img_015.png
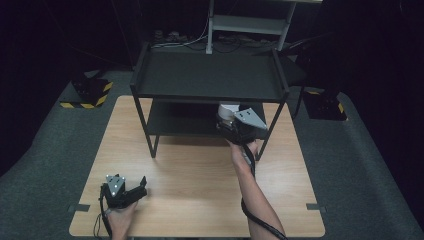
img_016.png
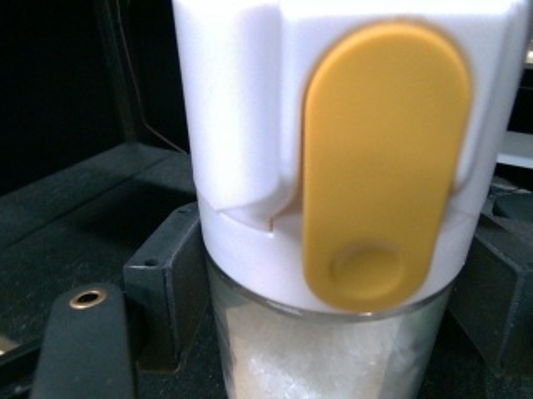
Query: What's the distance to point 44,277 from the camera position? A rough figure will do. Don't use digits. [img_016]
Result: forty-five centimetres
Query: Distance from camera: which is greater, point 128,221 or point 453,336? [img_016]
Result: point 128,221
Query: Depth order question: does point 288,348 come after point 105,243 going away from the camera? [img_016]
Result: no
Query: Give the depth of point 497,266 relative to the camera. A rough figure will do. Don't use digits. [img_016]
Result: seven centimetres
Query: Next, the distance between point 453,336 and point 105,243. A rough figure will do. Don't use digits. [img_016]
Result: forty-four centimetres
